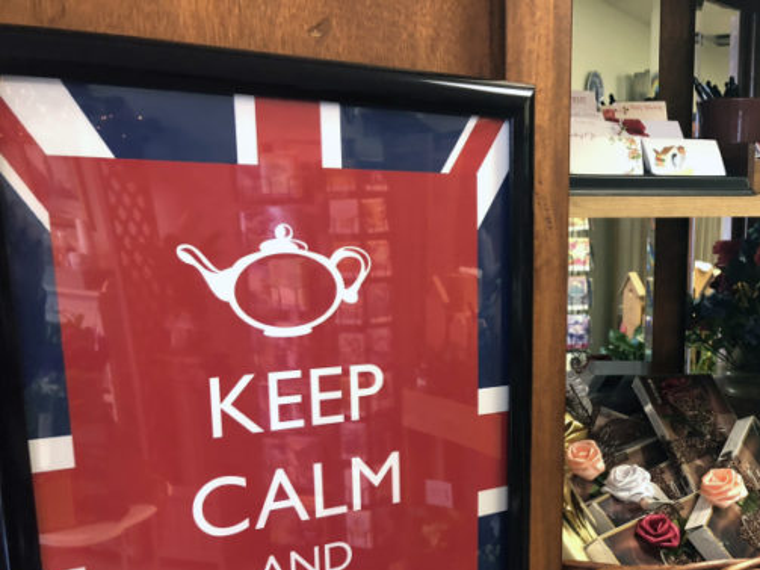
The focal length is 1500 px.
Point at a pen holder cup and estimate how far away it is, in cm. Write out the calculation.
Position in the image: (736, 127)
Edges: (726, 170), (747, 97)
Span in the image = sqrt((747 - 726)**2 + (170 - 97)**2) = 76 px
Actual span ~ 9.0 cm
Depth = focal length * actual span / span in the image = 1500 * 9.0 / 76 = 177.6 cm
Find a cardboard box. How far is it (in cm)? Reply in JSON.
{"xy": [757, 508], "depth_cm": 173.2}
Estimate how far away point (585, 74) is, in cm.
190.0
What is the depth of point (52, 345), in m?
1.19
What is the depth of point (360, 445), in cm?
132.2
